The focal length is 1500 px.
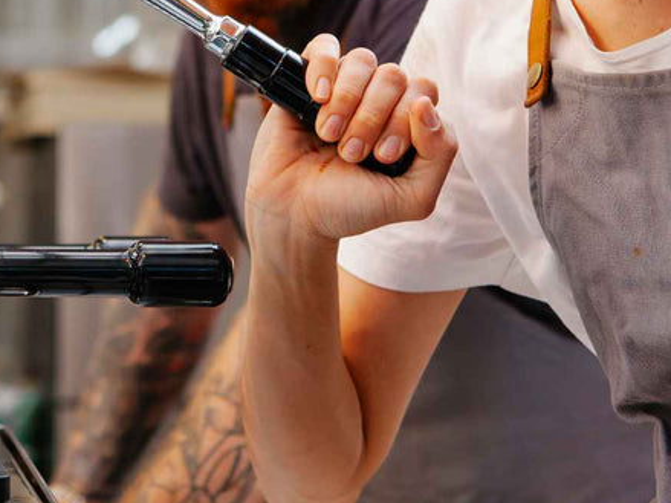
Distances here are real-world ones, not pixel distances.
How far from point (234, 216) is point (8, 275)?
81 cm

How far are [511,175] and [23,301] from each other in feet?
8.79

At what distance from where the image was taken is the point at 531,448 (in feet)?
4.26

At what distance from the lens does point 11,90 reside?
3.18 m

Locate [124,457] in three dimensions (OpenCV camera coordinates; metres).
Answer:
(-0.20, 0.19, 1.41)

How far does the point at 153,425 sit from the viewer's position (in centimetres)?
144

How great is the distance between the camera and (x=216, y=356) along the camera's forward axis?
1.35m

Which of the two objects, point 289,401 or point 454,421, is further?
point 454,421

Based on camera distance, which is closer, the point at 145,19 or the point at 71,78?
the point at 71,78

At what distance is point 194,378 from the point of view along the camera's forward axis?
1520 mm

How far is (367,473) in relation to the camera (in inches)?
39.3

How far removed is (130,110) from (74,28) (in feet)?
4.00

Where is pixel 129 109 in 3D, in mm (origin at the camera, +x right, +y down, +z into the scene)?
(-394, -272, 2849)

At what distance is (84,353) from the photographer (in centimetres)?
276

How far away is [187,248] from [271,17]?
0.76 m

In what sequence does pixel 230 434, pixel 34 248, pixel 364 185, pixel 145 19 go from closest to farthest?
pixel 34 248 → pixel 364 185 → pixel 230 434 → pixel 145 19

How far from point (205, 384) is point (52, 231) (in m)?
2.00

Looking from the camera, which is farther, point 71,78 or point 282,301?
point 71,78

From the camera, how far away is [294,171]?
2.83 feet

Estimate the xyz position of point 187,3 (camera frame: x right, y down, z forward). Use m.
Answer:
(-0.07, -0.12, 0.72)

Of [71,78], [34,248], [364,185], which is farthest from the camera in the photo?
[71,78]

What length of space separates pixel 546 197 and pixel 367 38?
0.46 meters

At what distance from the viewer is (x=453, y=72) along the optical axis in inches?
38.1
